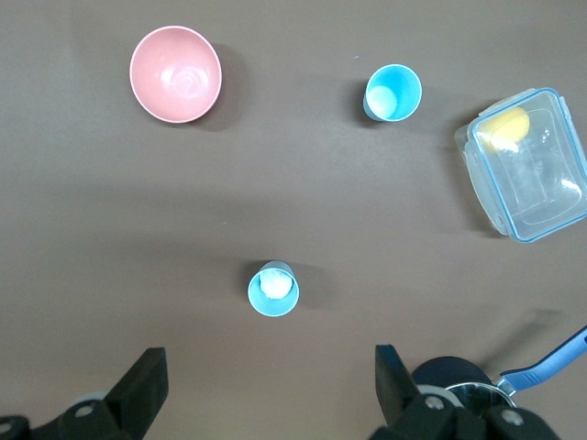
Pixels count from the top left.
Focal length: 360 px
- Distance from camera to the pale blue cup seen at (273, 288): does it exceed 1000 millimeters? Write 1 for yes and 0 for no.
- 0
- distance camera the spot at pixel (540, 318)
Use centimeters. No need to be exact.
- 61 centimeters
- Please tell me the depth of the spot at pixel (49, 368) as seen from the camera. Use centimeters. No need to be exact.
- 65 centimeters
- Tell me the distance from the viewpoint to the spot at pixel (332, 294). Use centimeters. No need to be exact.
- 61 centimeters
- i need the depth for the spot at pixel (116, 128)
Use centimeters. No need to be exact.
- 57 centimeters
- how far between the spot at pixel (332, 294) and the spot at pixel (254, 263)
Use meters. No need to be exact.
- 0.14 meters
